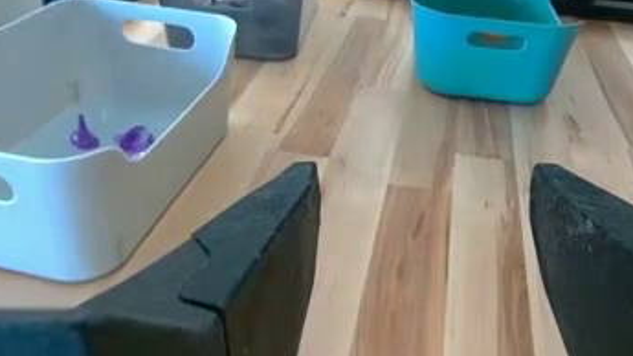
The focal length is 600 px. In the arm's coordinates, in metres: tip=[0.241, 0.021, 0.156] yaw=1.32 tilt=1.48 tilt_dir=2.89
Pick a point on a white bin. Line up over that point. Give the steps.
White bin: at (11, 202)
Spot straight below the gripper: below the picture
Error right in the picture: about -0.176 m
Error up in the picture: about 0.138 m
Picture right, in the arm's axes = (cos(yaw), sin(yaw)) = (cos(1.32), sin(1.32)) = (0.248, 0.969)
Picture up, in the arm's axes = (-sin(yaw), cos(yaw)) = (-0.969, 0.248)
Move = error right * picture right + error up * picture up = -0.176 * (0.248, 0.969) + 0.138 * (-0.969, 0.248) = (-0.177, -0.136) m
Goal = tip + move = (0.241, 0.021) + (-0.177, -0.136) = (0.064, -0.115) m
Length of the move = sqrt((-0.177)^2 + (-0.136)^2) = 0.223 m
Lined up already (within 0.02 m)? 0.223 >= 0.02, so no
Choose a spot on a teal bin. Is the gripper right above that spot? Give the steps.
Teal bin: at (492, 39)
Spot straight below the gripper: below the picture
Error right in the picture: about 0.091 m
Error up in the picture: about 0.374 m
Picture right, in the arm's axes = (cos(yaw), sin(yaw)) = (cos(1.32), sin(1.32)) = (0.248, 0.969)
Picture up, in the arm's axes = (-sin(yaw), cos(yaw)) = (-0.969, 0.248)
Move = error right * picture right + error up * picture up = 0.091 * (0.248, 0.969) + 0.374 * (-0.969, 0.248) = (-0.340, 0.181) m
Goal = tip + move = (0.241, 0.021) + (-0.340, 0.181) = (-0.099, 0.202) m
Length of the move = sqrt((-0.340)^2 + 0.181^2) = 0.385 m
Lined up (within 0.02 m)? 0.385 >= 0.02, so no
